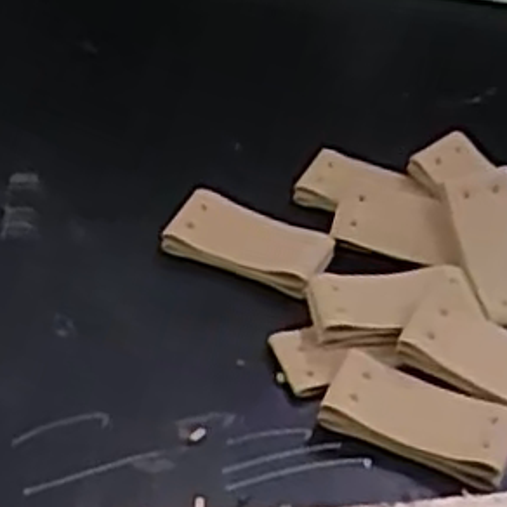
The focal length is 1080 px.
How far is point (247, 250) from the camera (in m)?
0.411
